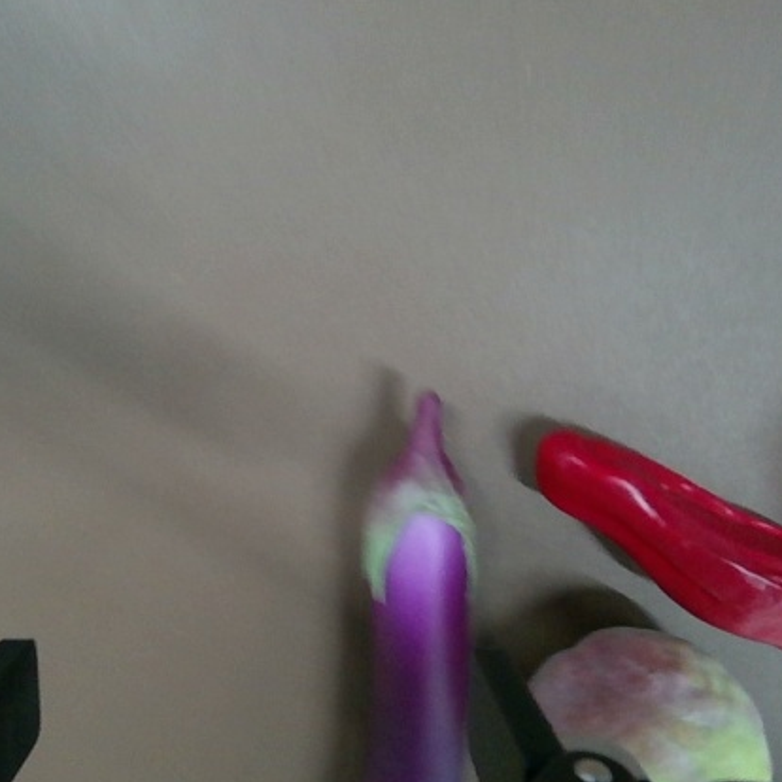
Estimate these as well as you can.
Query: Which way, left or right, should you tell someone standing in front of the camera and facing it to turn so the chili located at (x=711, y=556) is straight ahead? Answer in JSON.
Result: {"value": "left"}
Query: Scanning the image right to left, which of the eggplant located at (x=418, y=705) or the chili located at (x=711, y=556) would the arm reach last? Answer in JSON.
Result: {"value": "the eggplant"}
Query: If you cut the photo vertically between the pale fruit located at (x=646, y=705) and the eggplant located at (x=418, y=705), would the eggplant located at (x=418, y=705) be on the left-hand piece? Answer in JSON.
Result: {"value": "yes"}
Query: In standard image coordinates, where y grows downward, which of the chili located at (x=711, y=556) or the pale fruit located at (x=646, y=705) has the larger y value? Answer in JSON.
Result: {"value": "the pale fruit"}
Query: If the gripper needs to retreat from the pale fruit located at (x=646, y=705), does it go right or left from the camera's viewpoint? Answer in JSON.
Result: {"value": "left"}
Query: A curtain is lowered over the photo from its top edge. Which of the eggplant located at (x=418, y=705) or the chili located at (x=711, y=556) gets covered first? Answer in JSON.
Result: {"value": "the chili"}
